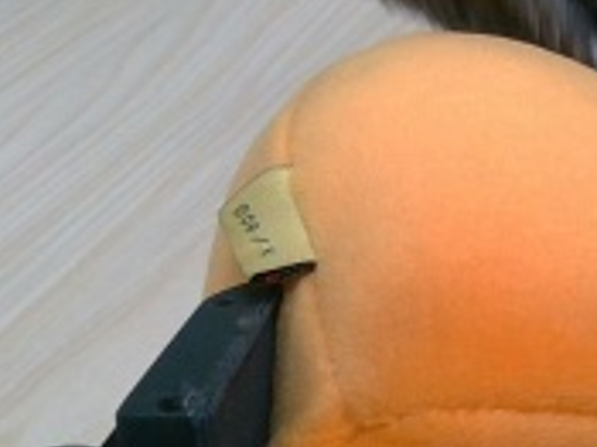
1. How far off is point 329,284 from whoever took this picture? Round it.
around 9 centimetres
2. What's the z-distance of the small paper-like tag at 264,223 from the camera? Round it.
around 9 centimetres
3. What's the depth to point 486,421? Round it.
around 7 centimetres
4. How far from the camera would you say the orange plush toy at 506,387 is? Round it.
around 8 centimetres
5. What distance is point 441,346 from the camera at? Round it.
around 8 centimetres
